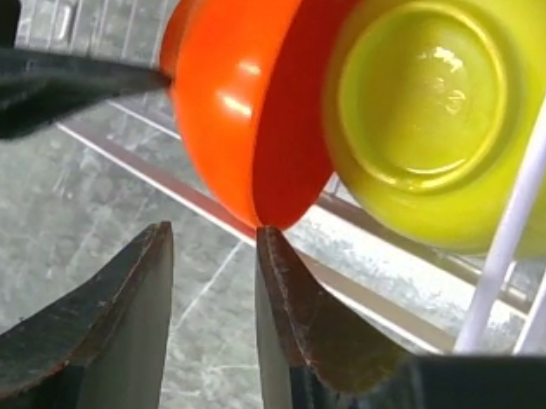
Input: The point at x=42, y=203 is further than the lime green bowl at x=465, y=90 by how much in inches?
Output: 12.8 inches
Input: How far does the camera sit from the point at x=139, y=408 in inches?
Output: 4.4 inches
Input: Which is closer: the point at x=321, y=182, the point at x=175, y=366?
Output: The point at x=321, y=182
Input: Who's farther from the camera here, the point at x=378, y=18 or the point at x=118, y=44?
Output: The point at x=118, y=44
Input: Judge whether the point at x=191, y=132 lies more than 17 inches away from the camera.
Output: No
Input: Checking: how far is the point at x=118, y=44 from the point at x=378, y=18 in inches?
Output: 11.1 inches
